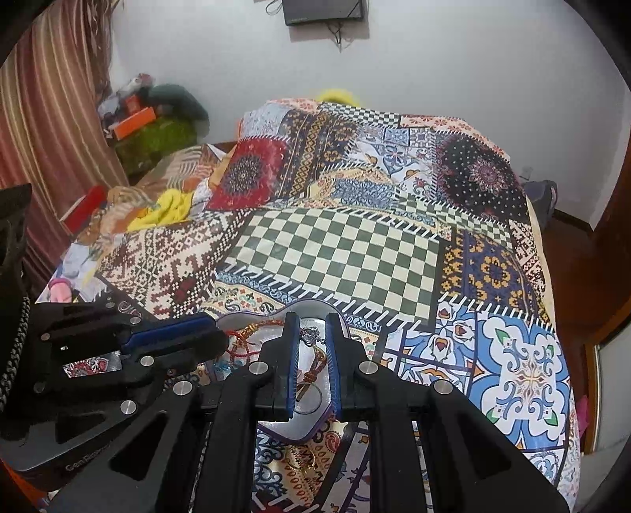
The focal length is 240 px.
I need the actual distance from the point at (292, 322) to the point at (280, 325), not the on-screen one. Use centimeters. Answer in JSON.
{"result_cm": 5.6}

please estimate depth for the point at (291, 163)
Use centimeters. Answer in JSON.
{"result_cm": 51.8}

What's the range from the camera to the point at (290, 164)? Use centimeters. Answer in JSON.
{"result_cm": 51.7}

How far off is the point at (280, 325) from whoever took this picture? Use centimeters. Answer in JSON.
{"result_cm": 16.2}

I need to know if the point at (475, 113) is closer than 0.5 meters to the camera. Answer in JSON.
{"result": false}

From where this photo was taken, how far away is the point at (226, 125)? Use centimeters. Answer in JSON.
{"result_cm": 141.3}

